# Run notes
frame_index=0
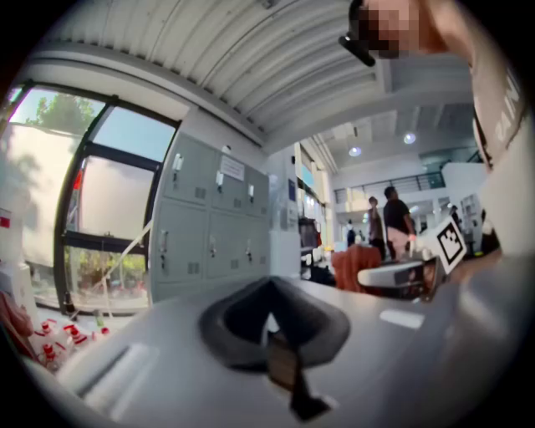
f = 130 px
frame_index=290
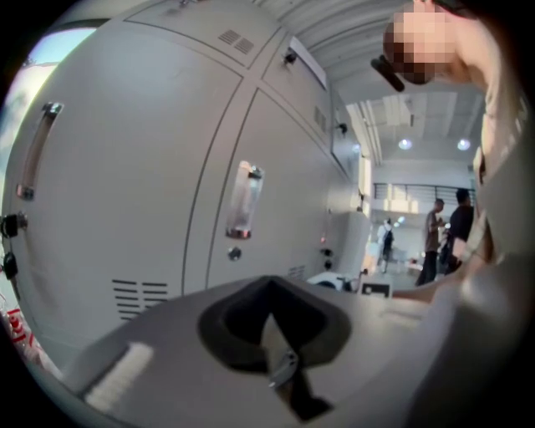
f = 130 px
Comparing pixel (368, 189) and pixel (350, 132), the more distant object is pixel (368, 189).
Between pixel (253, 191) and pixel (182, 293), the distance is 17 cm.
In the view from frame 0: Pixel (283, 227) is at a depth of 159 cm.
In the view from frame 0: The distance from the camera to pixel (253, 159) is 184 cm.
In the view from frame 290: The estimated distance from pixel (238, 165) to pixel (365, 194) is 567 cm.
